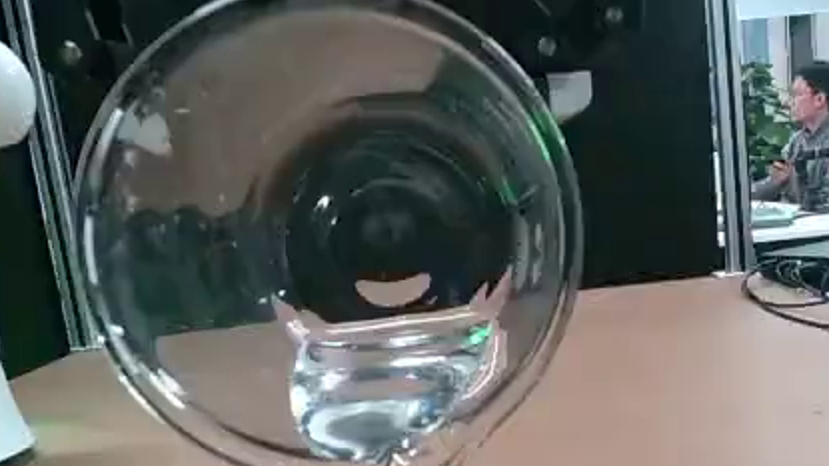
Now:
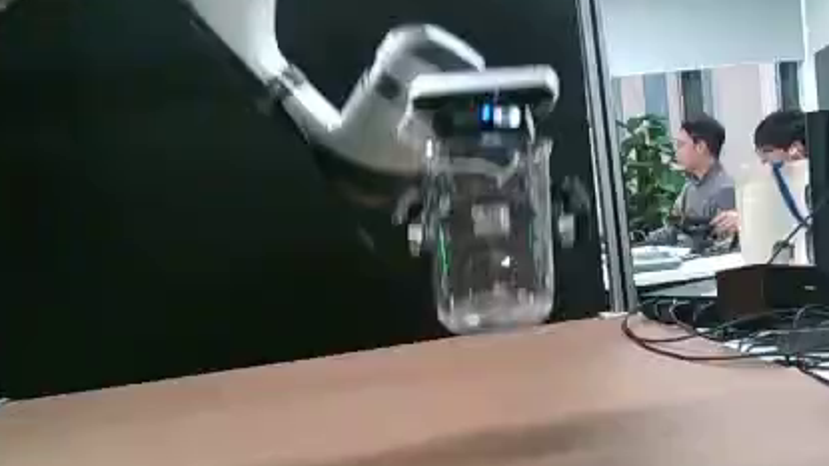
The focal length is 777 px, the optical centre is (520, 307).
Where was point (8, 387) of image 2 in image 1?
hidden
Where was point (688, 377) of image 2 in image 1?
[823, 347]
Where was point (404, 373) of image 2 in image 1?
hidden
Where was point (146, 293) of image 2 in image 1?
hidden
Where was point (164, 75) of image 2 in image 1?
hidden
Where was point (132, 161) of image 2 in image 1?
hidden
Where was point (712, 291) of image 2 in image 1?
out of view
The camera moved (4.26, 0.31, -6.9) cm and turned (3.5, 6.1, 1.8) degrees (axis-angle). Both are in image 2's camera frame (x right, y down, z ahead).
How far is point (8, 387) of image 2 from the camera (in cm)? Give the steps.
In image 1: hidden, so can't triangulate
Depth ≈ 133.9 cm
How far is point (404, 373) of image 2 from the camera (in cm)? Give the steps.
In image 1: hidden, so can't triangulate
Depth ≈ 118.2 cm
